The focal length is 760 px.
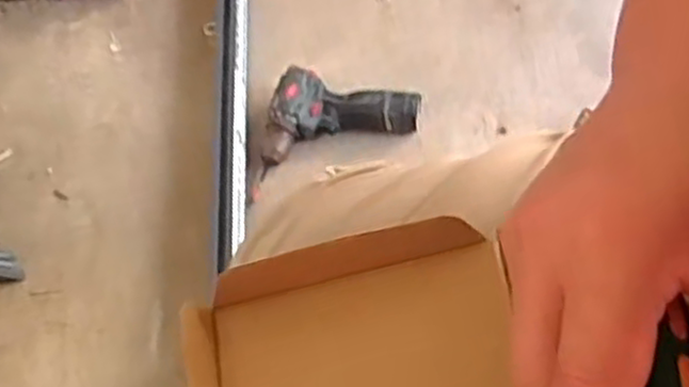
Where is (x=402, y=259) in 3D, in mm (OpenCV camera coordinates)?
(29, 33, 370)

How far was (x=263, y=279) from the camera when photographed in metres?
0.368

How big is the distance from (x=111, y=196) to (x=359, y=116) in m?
0.356

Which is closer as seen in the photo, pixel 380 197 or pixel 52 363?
pixel 380 197

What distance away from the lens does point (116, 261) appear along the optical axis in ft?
3.337

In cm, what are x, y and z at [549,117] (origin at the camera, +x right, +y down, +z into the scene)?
(28.5, -10.1, 106.4)

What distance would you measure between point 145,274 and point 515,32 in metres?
0.638

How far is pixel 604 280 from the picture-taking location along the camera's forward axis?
0.707 ft

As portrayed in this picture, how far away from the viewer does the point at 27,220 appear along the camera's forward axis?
41.83 inches

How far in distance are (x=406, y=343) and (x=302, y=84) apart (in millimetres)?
749

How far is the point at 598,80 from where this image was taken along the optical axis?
1.068 meters

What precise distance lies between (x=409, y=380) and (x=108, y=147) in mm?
852

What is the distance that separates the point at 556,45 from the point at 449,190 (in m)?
0.780

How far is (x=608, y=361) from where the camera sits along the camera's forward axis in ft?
0.687

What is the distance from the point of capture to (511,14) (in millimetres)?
1180

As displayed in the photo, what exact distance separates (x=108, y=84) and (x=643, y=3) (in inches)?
39.83

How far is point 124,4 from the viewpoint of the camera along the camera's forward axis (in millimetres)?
1274

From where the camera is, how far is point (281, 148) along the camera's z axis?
106.0 cm

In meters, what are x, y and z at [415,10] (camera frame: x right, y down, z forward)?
(0.111, -0.277, 1.219)
